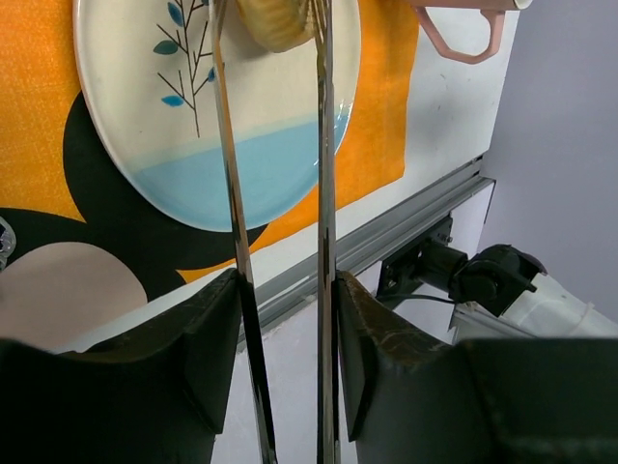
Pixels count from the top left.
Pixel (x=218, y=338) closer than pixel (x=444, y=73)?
yes
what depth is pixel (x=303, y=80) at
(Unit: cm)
27.3
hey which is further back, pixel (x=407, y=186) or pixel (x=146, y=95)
pixel (x=407, y=186)
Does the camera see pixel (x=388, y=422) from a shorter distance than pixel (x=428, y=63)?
yes
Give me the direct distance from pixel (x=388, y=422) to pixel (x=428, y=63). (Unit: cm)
42.4
